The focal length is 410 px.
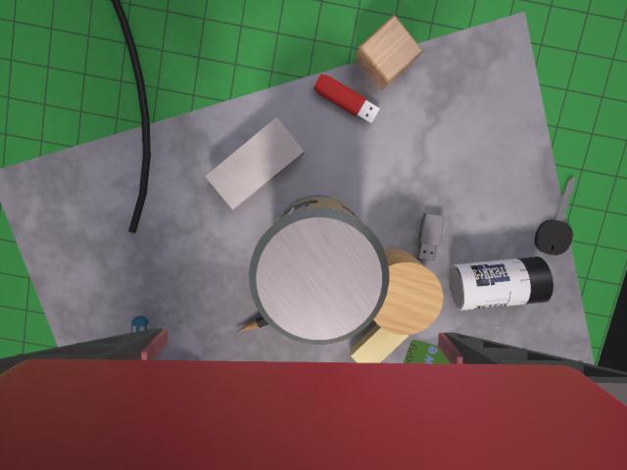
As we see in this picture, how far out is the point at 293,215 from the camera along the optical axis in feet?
0.62

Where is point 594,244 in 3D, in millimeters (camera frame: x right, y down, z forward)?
(211, 7, 311)

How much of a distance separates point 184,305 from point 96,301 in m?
0.07

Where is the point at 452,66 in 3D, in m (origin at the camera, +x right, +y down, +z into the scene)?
(0.098, -0.119, 0.292)

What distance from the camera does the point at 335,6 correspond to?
11.29 inches

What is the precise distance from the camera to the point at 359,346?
315 mm

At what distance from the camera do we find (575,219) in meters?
0.31

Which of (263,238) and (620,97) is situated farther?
(620,97)

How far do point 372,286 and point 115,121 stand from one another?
228 millimetres

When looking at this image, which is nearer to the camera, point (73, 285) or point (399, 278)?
point (399, 278)

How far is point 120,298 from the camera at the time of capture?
0.32 meters

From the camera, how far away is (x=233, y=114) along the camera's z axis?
297 mm

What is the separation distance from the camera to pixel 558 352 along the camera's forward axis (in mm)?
323

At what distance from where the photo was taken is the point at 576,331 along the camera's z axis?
320 millimetres

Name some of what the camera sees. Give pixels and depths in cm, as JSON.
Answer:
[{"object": "plug", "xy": [346, 98], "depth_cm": 28.8}, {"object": "block", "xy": [255, 164], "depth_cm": 28.2}, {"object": "USB stick", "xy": [430, 235], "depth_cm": 30.2}, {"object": "can", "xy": [318, 272], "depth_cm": 18.9}, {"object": "cylinder", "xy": [409, 296], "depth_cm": 26.7}, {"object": "battery", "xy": [501, 283], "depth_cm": 28.2}]

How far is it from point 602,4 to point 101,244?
1.304 feet

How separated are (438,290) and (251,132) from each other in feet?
0.56

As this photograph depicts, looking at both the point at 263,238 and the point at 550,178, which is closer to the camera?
the point at 263,238
